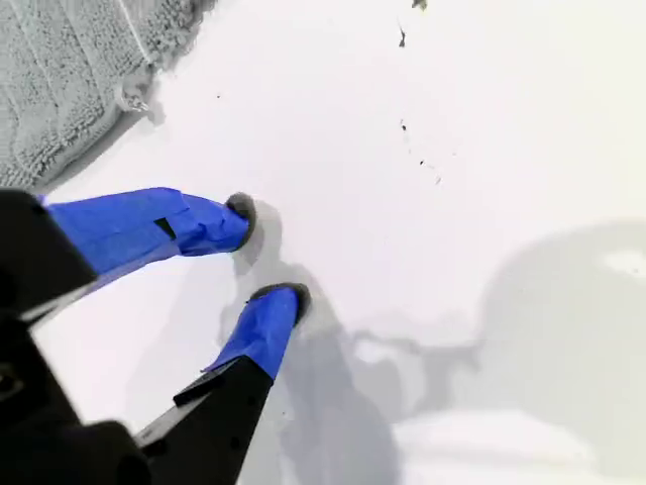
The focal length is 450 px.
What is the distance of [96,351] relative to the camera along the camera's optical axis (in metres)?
0.190

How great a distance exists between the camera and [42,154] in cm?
18.7

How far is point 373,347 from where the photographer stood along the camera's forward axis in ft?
0.460

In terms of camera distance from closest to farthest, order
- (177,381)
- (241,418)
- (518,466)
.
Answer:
(241,418), (518,466), (177,381)

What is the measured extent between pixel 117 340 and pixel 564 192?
168mm

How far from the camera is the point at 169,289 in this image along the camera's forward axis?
17.2 cm

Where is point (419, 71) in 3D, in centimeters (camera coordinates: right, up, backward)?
(2.5, 4.7, -12.5)

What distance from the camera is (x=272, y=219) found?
0.499 ft

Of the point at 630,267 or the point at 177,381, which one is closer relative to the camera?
the point at 630,267

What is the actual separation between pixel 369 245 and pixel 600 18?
8.0cm

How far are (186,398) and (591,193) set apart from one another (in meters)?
0.104

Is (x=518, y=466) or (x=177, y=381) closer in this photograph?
(x=518, y=466)

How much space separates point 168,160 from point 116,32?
0.049 metres

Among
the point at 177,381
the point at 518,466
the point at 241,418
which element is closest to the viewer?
the point at 241,418

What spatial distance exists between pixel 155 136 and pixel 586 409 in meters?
0.162

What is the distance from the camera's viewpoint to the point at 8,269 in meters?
0.069

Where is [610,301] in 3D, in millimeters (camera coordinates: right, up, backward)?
(70, -15, -114)

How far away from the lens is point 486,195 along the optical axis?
0.400 feet

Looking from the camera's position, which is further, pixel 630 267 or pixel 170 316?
pixel 170 316

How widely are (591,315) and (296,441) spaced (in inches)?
3.95

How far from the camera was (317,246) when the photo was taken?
14.6cm

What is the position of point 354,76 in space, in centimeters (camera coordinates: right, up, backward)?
(0.8, 4.8, -13.3)

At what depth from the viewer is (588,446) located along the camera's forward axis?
11.9 centimetres
